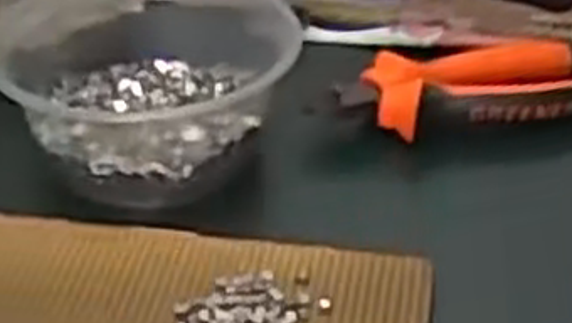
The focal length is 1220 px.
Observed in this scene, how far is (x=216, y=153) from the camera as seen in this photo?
52.3 centimetres

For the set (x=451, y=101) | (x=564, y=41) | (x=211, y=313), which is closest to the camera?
(x=211, y=313)

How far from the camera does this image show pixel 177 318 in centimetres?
45.9

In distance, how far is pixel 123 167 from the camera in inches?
20.27

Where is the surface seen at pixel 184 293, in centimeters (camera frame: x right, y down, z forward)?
(-3.9, 5.0, 47.2)

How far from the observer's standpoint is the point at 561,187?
60.7cm

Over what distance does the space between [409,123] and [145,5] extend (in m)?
0.154

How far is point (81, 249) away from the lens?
0.504 metres

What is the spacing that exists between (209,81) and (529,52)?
16.3 cm

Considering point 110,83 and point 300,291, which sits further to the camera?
point 110,83

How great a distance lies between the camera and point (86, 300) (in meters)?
0.479

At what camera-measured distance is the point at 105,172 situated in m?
0.517

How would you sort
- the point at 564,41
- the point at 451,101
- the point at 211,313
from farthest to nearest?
the point at 564,41 → the point at 451,101 → the point at 211,313

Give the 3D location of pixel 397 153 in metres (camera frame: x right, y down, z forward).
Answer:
(0.052, -0.004, 0.570)

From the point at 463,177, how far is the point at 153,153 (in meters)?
0.153

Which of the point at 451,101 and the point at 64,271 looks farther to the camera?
the point at 451,101

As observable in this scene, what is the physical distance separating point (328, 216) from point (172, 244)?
112 mm

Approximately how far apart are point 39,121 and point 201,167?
7.4cm

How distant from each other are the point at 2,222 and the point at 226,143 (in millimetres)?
99

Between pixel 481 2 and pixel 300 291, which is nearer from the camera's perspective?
pixel 300 291

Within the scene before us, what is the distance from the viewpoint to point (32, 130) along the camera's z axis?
531 mm

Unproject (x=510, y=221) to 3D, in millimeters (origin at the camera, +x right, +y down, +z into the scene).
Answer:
(113, 30, 614)

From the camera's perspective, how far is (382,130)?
56.6 centimetres
